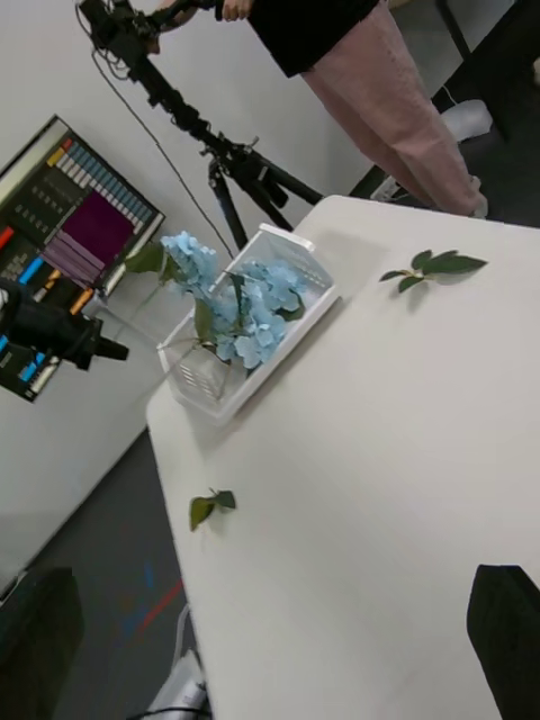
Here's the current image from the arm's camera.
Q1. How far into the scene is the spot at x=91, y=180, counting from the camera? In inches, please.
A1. Depth: 80 inches.

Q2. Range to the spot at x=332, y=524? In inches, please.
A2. Roughly 22 inches.

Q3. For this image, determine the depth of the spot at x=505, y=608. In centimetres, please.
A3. It's roughly 8 centimetres from the lens.

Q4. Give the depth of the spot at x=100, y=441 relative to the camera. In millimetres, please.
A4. Close to 2754 millimetres.

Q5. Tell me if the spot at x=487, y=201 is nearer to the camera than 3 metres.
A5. Yes.

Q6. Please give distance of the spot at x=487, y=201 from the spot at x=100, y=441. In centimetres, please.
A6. Close to 245 centimetres.

